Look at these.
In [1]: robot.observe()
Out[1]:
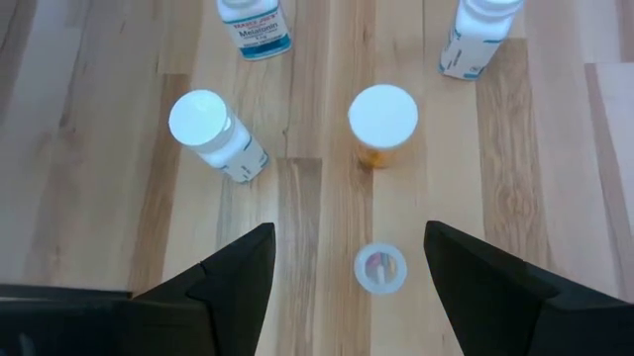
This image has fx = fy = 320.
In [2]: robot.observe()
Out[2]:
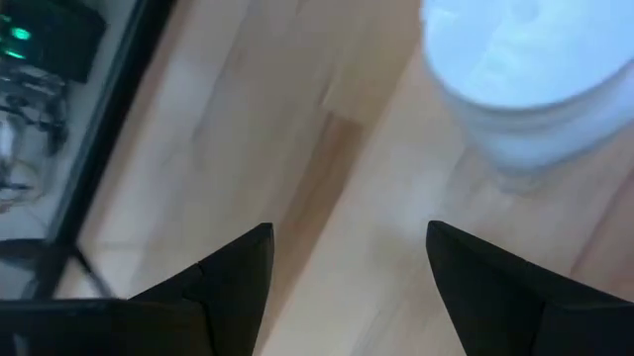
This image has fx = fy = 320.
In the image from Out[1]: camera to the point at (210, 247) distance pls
The distance from the camera to the point at (210, 247) is 272 mm.
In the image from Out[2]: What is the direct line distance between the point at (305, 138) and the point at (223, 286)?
Straight-line distance, the point at (305, 138) to the point at (223, 286): 133 mm.
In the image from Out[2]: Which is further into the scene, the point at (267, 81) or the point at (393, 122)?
Comparing how far the point at (267, 81) and the point at (393, 122) are from the camera, the farther is the point at (267, 81).
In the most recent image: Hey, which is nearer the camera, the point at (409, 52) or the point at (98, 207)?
Between the point at (409, 52) and the point at (98, 207), the lens is nearest to the point at (409, 52).
